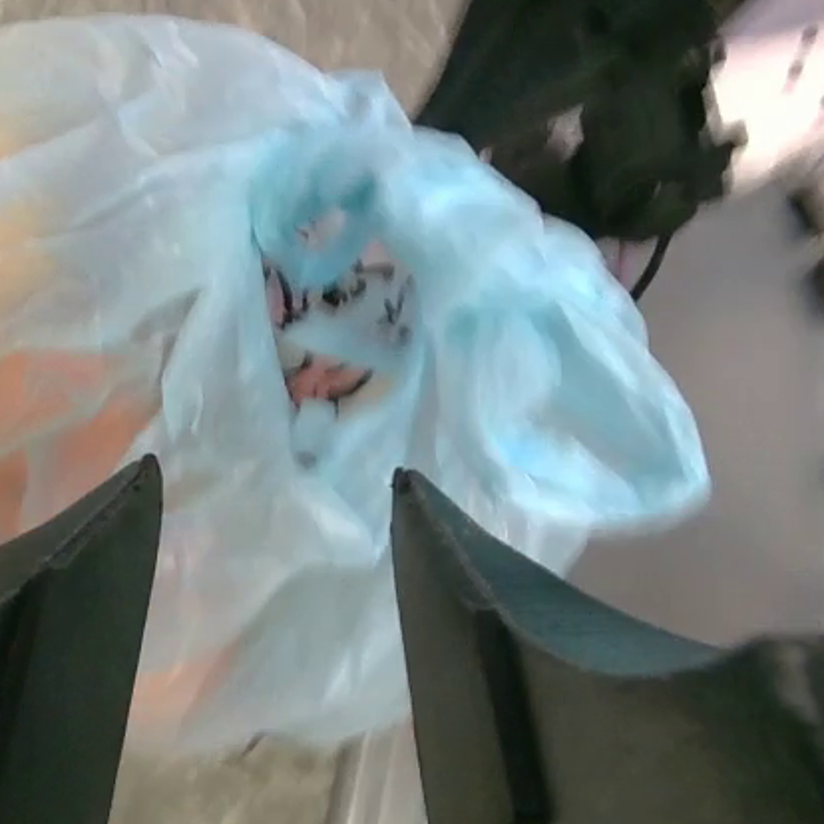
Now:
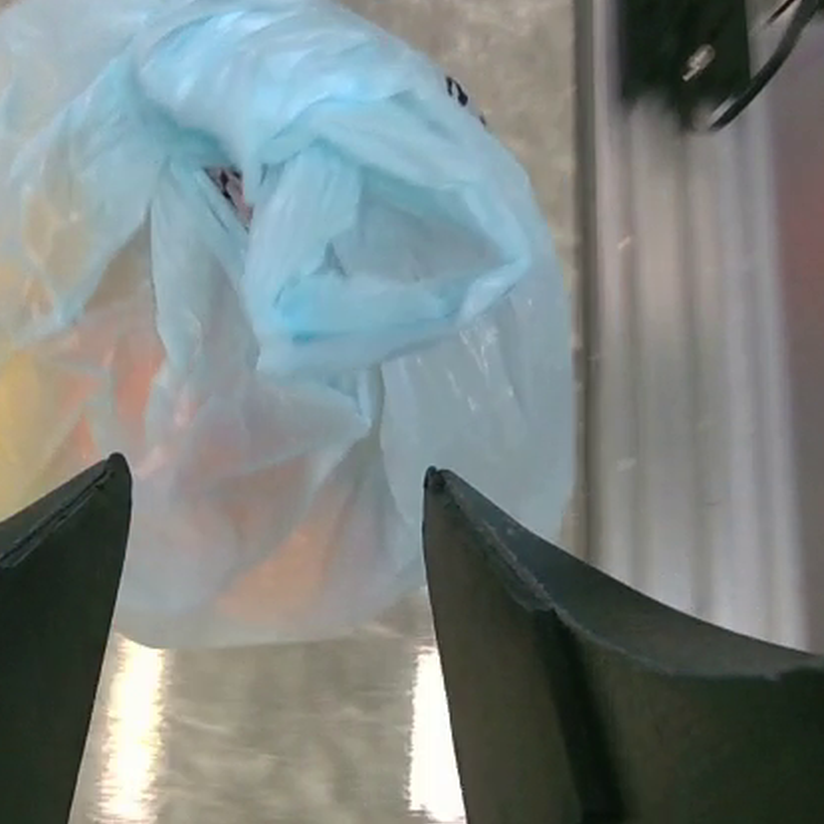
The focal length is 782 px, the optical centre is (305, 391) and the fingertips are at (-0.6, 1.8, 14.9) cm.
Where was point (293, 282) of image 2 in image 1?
[520, 433]
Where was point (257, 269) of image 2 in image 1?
[487, 402]
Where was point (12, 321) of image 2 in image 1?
[25, 316]
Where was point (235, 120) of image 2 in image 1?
[480, 259]
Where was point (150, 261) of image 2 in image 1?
[184, 320]
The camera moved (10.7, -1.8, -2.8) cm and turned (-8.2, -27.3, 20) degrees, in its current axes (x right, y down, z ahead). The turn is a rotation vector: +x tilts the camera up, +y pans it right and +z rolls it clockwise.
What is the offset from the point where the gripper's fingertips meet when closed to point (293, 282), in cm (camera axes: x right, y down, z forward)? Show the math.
Match in image 1: (520, 433)
Lens distortion: small
Without the rotation = (520, 433) rotated by (8.2, 27.3, -20) degrees = (1002, 135)
Parallax in x = 1002 - 293 = 709 px
Pixels from centre = 1002 - 305 = 697 px
Depth = (focal length × move right - pixels from centre × move ahead) / parallax = (782 × 10.7 - 697 × (-2.8)) / 709 = (8367.4 - (-1951.6)) / 709 = 10319 / 709 = 14.6 cm
Right of the camera = (x - centre x) × depth / focal length = (293 - 305) × 14.6 / 782 = -0.2 cm
Down from the camera = (y - centre y) × depth / focal length = (282 - 391) × 14.6 / 782 = -2.0 cm
Offset = (right, down, depth) - fingertips = (-0.2, -2.0, 14.6) - (-0.6, 1.8, 14.9) = (0.4, -3.8, -0.3) cm
Between the fingers? no
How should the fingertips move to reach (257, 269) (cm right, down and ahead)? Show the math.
Match in image 1: (487, 402)
Lens distortion: small
Without the rotation = (487, 402) rotated by (8.2, 27.3, -20) degrees = (936, 116)
Parallax in x = 936 - 257 = 679 px
Pixels from centre = 936 - 305 = 631 px
Depth = (focal length × move right - pixels from centre × move ahead) / parallax = (782 × 10.7 - 631 × (-2.8)) / 679 = (8367.4 - (-1766.8)) / 679 = 10134.2 / 679 = 14.9 cm
Right of the camera = (x - centre x) × depth / focal length = (257 - 305) × 14.9 / 782 = -0.9 cm
Down from the camera = (y - centre y) × depth / focal length = (269 - 391) × 14.9 / 782 = -2.3 cm
Offset = (right, down, depth) - fingertips = (-0.9, -2.3, 14.9) - (-0.6, 1.8, 14.9) = (-0.3, -4.1, 0.0) cm
Between the fingers? no
